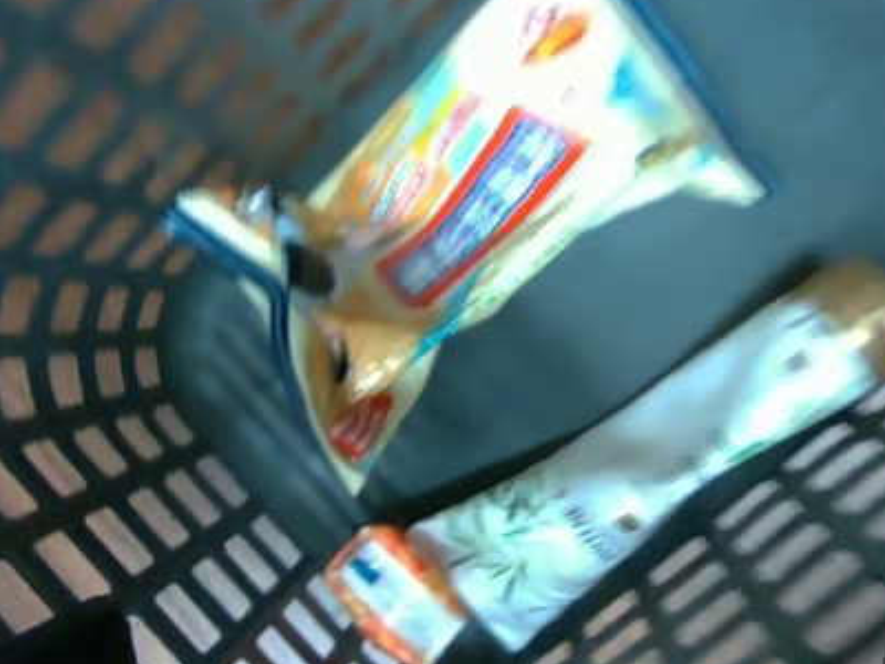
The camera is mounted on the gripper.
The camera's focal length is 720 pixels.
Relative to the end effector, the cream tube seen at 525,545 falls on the right.
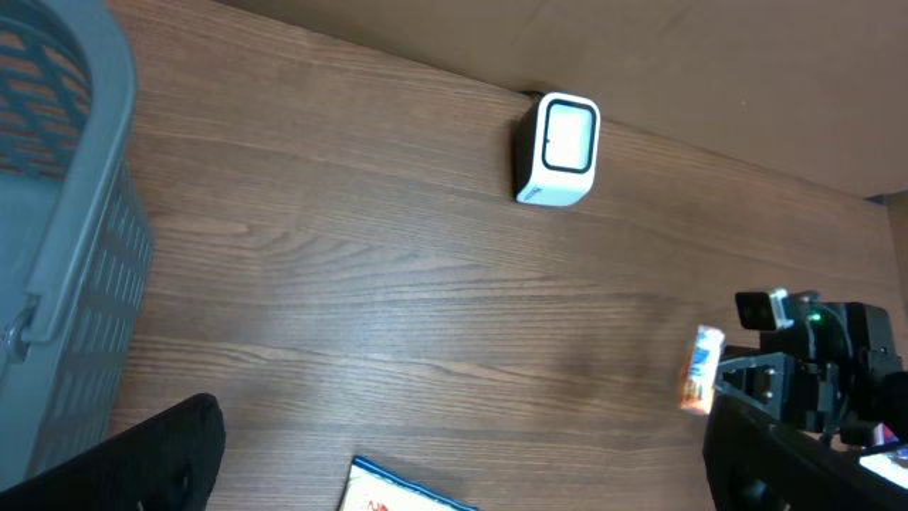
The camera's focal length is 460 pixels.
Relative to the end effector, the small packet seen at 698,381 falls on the right.
